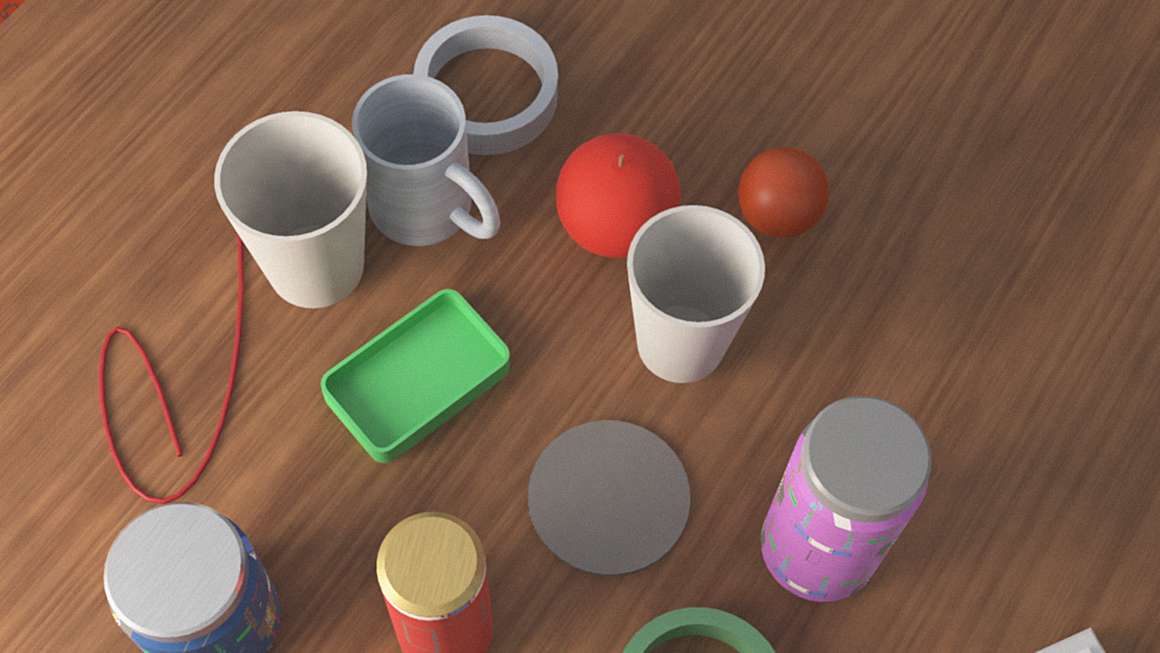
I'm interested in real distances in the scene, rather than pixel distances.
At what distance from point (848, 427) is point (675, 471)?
16.8 cm

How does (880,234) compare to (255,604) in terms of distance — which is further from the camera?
(880,234)

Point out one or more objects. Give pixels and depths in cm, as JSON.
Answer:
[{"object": "jar", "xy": [845, 497], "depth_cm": 74.6}, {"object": "cup", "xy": [295, 198], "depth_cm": 94.8}]

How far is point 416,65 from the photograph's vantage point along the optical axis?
1.005 metres

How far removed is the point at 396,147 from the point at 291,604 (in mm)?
297

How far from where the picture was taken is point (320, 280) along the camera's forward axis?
91.2 centimetres

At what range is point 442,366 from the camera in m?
0.935

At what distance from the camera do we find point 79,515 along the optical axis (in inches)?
35.11

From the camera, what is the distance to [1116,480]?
0.916 m

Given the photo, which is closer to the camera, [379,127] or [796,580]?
[796,580]

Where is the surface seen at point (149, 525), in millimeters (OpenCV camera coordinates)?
(-220, 102, 782)

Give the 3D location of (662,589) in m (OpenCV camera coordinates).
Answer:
(0.047, 0.151, 0.881)

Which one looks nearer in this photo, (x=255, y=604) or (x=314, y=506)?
(x=255, y=604)

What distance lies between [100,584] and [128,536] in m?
0.112

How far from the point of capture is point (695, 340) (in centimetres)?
86.0

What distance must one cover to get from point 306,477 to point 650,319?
0.226 m

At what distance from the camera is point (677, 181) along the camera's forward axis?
3.085ft

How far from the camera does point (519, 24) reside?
1021 mm
